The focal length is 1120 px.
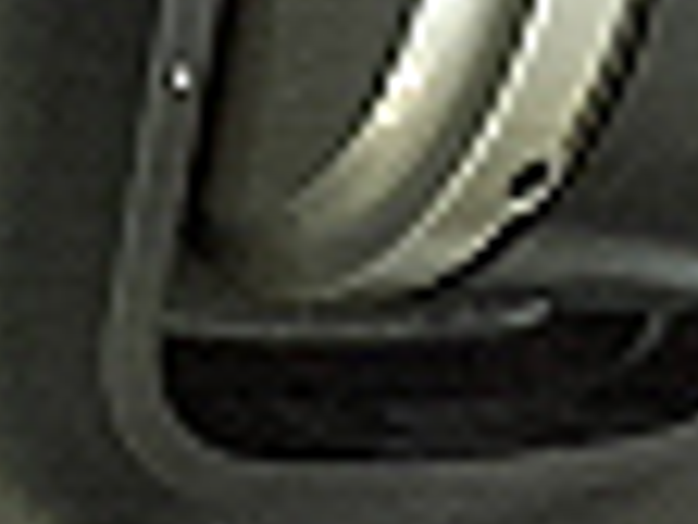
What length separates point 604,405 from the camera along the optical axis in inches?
12.42

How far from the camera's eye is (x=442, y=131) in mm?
165

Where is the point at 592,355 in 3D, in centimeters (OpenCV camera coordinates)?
(7.5, 2.9, 34.4)

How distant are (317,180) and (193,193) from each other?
3.6cm

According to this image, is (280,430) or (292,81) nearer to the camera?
(292,81)

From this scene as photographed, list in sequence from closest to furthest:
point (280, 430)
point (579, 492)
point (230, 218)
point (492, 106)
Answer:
point (492, 106) < point (230, 218) < point (280, 430) < point (579, 492)

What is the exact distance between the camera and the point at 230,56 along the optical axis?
19.6 cm

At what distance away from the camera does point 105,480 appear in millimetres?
226

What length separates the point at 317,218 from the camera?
180mm

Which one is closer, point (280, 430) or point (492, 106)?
point (492, 106)

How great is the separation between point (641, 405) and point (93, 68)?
0.193m

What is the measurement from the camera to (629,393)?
1.068 ft

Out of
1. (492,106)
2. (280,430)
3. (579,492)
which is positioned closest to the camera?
(492,106)

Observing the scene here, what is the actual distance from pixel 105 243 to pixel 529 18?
0.086 metres

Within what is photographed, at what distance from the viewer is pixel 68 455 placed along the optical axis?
219mm

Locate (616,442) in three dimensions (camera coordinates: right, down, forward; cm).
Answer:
(7.2, 4.8, 29.5)

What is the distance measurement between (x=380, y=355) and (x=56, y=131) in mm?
133

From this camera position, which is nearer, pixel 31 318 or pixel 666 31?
pixel 666 31

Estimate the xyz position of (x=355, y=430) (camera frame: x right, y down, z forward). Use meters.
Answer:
(0.002, 0.040, 0.263)

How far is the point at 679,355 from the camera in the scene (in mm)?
337

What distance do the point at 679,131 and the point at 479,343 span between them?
0.161 m

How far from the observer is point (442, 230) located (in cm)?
17.5

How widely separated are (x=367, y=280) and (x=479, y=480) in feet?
0.336
